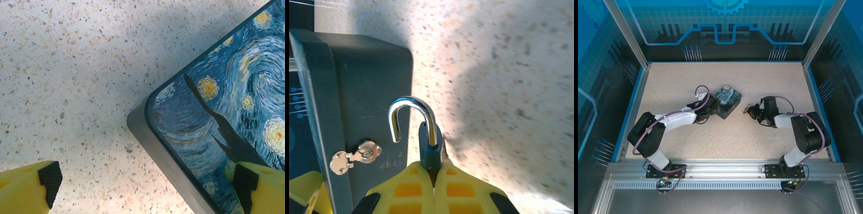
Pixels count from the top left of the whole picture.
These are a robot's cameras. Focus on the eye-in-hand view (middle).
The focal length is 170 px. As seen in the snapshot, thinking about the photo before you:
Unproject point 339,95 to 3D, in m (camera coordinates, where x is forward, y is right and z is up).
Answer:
(0.113, -0.060, 0.009)

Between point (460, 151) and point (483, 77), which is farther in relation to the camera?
point (460, 151)

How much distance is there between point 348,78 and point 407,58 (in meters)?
0.049

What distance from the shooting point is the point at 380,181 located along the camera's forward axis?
0.171 m

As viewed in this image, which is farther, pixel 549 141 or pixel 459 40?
pixel 459 40

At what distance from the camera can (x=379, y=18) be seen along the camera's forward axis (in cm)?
17.9

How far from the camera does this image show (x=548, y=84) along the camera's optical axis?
0.232ft

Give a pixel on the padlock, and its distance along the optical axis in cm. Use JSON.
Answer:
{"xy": [430, 147], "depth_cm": 8.2}

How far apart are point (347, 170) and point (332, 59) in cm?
8.7

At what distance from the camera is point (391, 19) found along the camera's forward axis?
0.523 ft

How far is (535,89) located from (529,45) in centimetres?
1.9

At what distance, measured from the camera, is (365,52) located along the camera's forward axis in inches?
4.68

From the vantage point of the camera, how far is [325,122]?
11.3 centimetres

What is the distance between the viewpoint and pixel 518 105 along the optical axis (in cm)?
8.2

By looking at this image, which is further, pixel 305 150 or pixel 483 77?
pixel 305 150

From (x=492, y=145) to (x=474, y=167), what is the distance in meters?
0.024

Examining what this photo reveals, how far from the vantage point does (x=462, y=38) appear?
100mm

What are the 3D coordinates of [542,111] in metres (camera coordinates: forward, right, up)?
(0.074, 0.048, -0.001)
